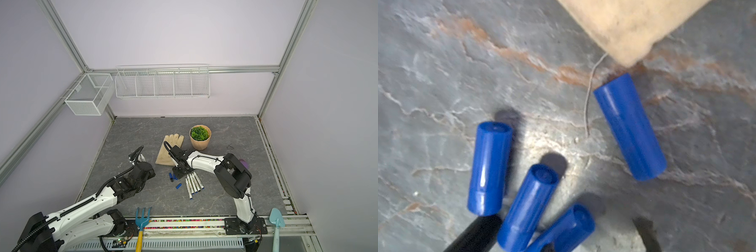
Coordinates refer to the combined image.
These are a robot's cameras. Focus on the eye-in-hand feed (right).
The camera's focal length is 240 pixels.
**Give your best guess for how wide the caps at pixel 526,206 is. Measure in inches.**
I'd estimate 0.5 inches.

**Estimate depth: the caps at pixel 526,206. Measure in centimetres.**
Estimated at 9.5 centimetres.

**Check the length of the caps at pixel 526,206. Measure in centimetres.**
close to 3.7 centimetres

